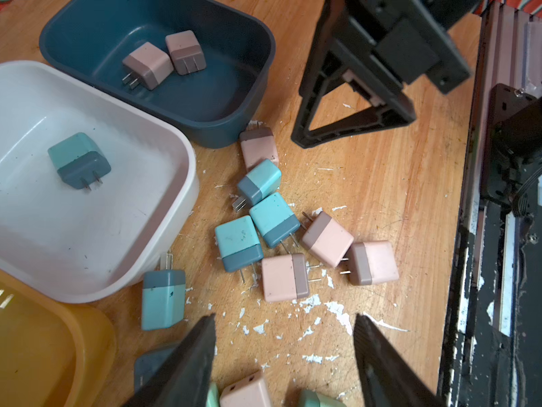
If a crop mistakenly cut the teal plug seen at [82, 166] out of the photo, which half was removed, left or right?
left
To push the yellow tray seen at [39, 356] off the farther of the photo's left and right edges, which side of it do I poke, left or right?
left
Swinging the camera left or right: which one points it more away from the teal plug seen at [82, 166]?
right
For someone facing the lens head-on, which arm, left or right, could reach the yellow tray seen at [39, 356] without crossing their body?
right
